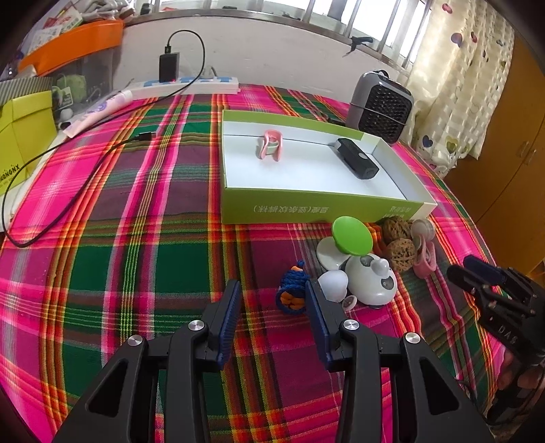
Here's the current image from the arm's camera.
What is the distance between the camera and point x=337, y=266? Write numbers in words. Fifteen centimetres
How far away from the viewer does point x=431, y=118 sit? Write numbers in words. Fifty-four centimetres
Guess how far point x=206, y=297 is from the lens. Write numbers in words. Twelve centimetres
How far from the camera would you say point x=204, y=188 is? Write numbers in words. Seventeen centimetres
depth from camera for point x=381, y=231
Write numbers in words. Eighteen centimetres
